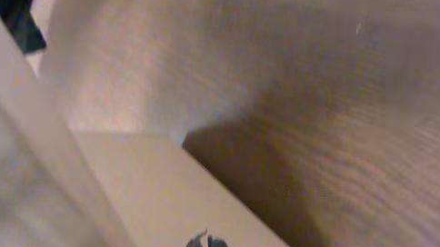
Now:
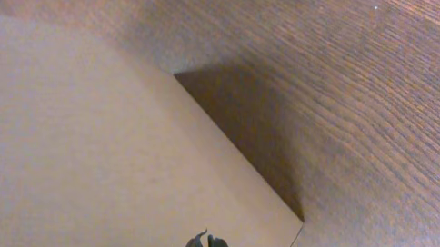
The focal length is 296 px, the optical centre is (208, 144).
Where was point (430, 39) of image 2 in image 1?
[435, 47]
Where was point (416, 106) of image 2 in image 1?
[436, 137]
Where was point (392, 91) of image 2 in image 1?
[398, 122]
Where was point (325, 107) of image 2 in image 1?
[322, 154]
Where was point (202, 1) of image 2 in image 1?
[197, 66]
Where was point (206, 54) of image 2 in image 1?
[204, 115]
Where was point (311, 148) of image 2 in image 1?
[314, 205]
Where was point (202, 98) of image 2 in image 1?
[205, 160]
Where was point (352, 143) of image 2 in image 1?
[360, 195]
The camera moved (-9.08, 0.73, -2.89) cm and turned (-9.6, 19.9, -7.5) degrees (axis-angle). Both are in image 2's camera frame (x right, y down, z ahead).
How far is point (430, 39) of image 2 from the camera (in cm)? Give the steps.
Same point in image 1: (435, 47)
Lens distortion: small
Corrected for the turn = (435, 47) rotated by (9.6, -19.9, 7.5) degrees = (321, 33)
Parallax in x = 321 - 430 = -109 px
Pixels from centre = 321 - 208 = 113 px
Depth = (focal length · move right - pixels from centre · move ahead) / parallax = (296 · (-9.08) - 113 · (-2.89)) / (-109) = (-2687.68 - (-326.57)) / (-109) = -2361.11 / (-109) = 21.7 cm
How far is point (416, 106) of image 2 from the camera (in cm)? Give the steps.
Same point in image 1: (436, 137)
Lens distortion: small
Corrected for the turn = (436, 137) rotated by (9.6, -19.9, 7.5) degrees = (306, 111)
Parallax in x = 306 - 416 = -110 px
Pixels from centre = 306 - 208 = 98 px
Depth = (focal length · move right - pixels from centre · move ahead) / parallax = (296 · (-9.08) - 98 · (-2.89)) / (-110) = (-2687.68 - (-283.22)) / (-110) = -2404.46 / (-110) = 21.9 cm
